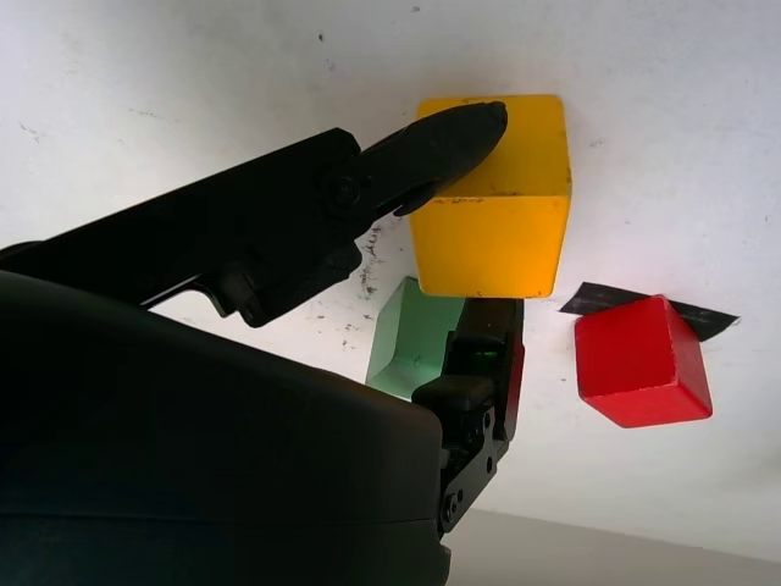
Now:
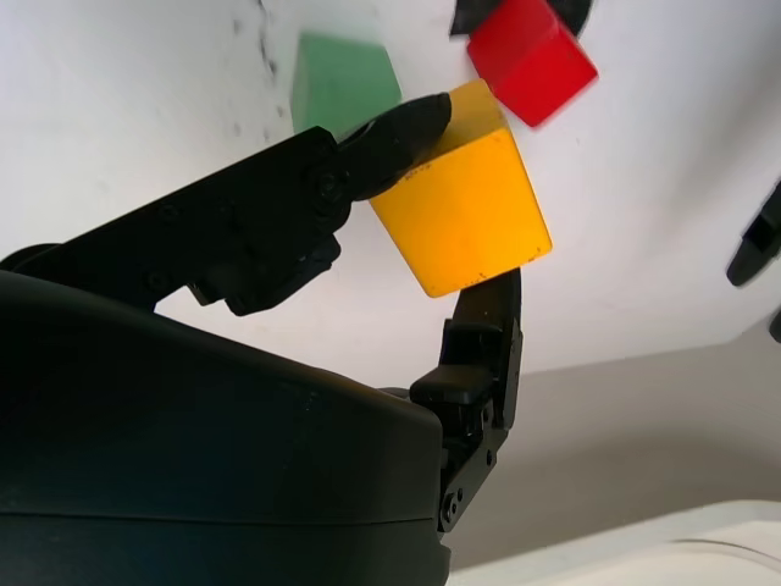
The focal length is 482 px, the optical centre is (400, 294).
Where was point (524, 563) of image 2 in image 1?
out of view
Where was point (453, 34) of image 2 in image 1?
[564, 310]
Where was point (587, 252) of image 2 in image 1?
[655, 468]
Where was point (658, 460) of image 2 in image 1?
out of view
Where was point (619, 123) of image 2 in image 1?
[728, 401]
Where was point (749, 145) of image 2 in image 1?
out of view
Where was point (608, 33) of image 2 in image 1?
[741, 343]
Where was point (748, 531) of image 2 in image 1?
out of view
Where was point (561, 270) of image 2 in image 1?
[621, 471]
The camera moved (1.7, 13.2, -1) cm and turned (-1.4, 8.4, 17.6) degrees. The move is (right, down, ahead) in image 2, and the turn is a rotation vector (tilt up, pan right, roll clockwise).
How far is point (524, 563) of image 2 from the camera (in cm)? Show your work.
Same point in image 1: out of view, so can't triangulate
Depth by eye ≈ 61.1 cm
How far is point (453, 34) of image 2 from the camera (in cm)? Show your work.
Same point in image 1: (564, 310)
Lens distortion: small
Corrected for the turn = (564, 310) rotated by (1.4, -8.4, -17.6) degrees = (485, 260)
Disparity in y = 260 − 34 = 226 px
Pixels from centre = 260 − 294 = -34 px
Depth = (focal length × move down − pixels from centre × move ahead) / disparity = (482 × 13.2 − (-34) × (-1)) / 226 = (6362.4 − 34) / 226 = 6328.4 / 226 = 28.0 cm
